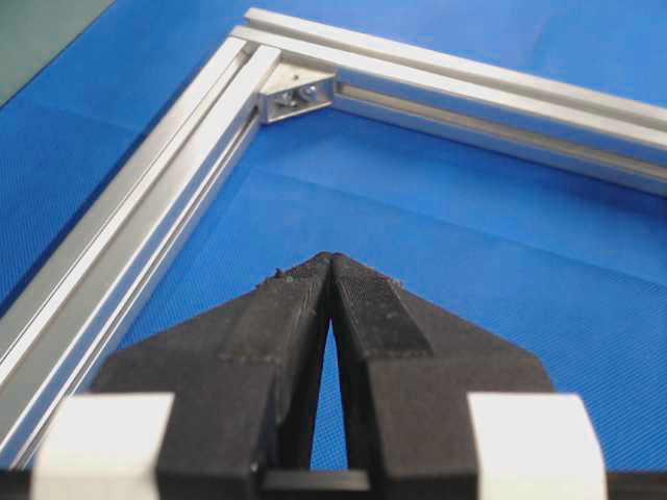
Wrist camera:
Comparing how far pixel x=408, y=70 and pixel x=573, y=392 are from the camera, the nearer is pixel x=573, y=392.
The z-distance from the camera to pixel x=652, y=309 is 27.4 cm.
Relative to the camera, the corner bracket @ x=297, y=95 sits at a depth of 32.4 cm.
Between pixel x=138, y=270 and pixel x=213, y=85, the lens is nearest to pixel x=138, y=270.
